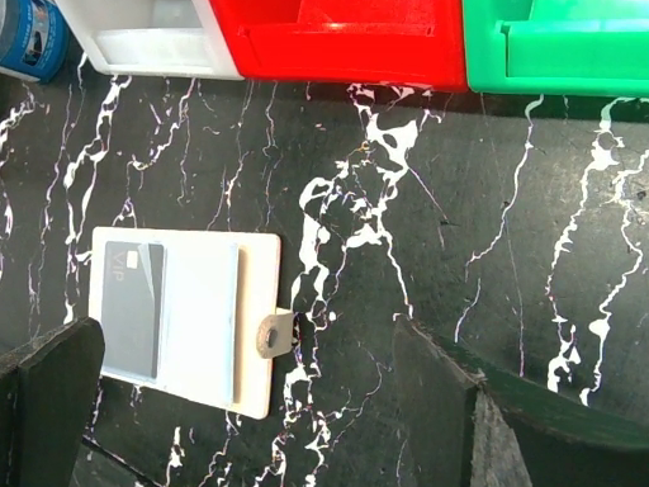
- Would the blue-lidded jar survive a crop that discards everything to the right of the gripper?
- Yes.
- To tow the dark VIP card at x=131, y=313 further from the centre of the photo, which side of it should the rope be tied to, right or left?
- Left.
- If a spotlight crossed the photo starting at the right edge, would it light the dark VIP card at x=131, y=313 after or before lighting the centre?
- After.
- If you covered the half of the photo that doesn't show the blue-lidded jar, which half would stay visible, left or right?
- Left.
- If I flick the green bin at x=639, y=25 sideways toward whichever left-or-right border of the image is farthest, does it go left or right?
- Left.
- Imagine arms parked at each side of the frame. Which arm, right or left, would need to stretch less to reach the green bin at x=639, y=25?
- Right.
